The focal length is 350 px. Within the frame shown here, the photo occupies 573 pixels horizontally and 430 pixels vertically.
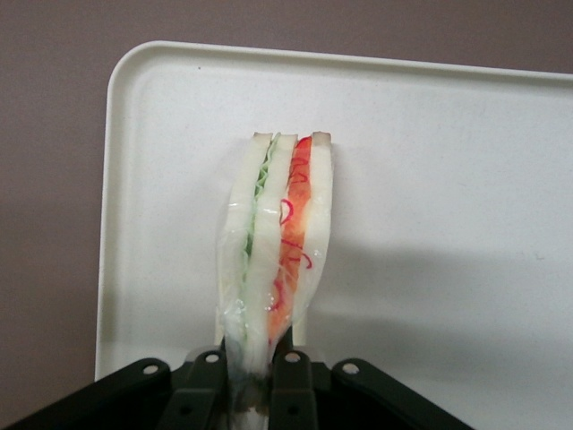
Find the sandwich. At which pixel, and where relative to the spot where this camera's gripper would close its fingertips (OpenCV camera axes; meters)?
(275, 242), offset (0.007, -0.043, -0.022)

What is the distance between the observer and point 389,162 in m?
0.218

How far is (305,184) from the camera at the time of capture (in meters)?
0.163

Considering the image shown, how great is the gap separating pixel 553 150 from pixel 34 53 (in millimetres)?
338

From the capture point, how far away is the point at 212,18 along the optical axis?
8.61 inches

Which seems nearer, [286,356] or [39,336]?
[286,356]

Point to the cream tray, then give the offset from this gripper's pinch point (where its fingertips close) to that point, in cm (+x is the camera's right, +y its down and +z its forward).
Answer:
(448,178), offset (11.2, -7.8, 5.3)

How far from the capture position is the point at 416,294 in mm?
225

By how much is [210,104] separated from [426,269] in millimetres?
174

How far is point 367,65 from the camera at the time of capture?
212 millimetres

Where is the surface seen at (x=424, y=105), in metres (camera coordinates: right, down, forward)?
(0.084, -0.071, 0.214)

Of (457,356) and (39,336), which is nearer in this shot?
(457,356)

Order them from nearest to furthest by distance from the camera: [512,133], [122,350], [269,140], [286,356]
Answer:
[286,356] < [269,140] < [512,133] < [122,350]

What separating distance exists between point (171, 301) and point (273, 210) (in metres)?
0.127

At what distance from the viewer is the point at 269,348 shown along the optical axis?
0.124 metres

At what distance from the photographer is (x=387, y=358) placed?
9.03 inches

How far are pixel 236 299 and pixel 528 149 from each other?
20.0 cm

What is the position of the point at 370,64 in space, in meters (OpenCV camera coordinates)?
(0.049, -0.095, 0.211)

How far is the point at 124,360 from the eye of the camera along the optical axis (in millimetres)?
240
